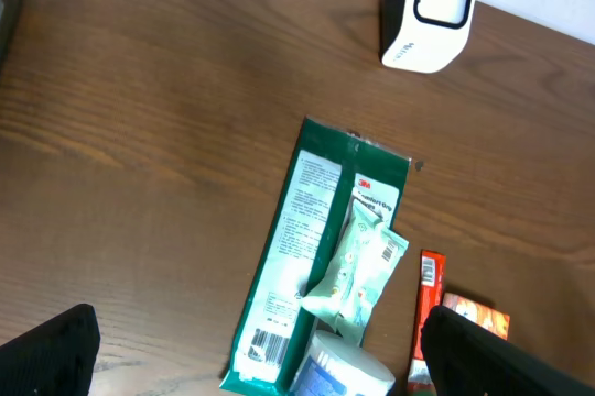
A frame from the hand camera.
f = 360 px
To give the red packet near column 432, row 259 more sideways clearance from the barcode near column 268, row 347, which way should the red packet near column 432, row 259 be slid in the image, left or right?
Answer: Right.
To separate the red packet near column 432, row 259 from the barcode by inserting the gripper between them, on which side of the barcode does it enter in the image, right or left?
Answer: Right.
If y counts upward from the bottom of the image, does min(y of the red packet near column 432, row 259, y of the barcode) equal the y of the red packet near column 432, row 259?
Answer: No.
